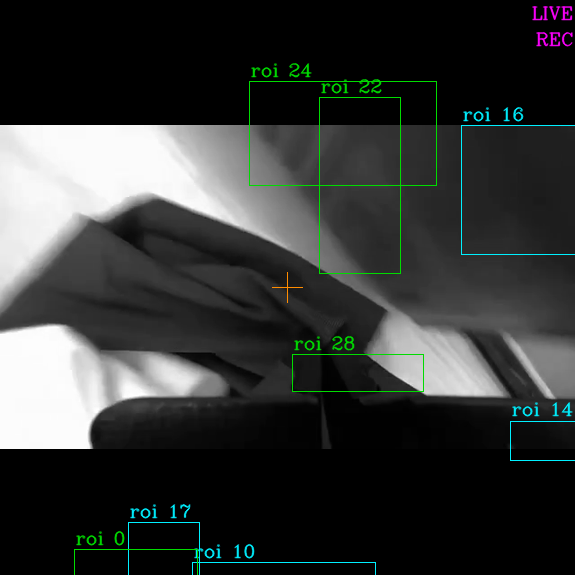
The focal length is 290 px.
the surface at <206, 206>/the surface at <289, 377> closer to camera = The surface at <289, 377>
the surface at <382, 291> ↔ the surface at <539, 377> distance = 8 inches
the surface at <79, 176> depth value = 10 inches
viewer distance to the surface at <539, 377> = 13 inches
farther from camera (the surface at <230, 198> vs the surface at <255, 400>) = The surface at <230, 198>
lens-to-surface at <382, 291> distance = 12 inches
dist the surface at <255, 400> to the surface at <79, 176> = 12 inches
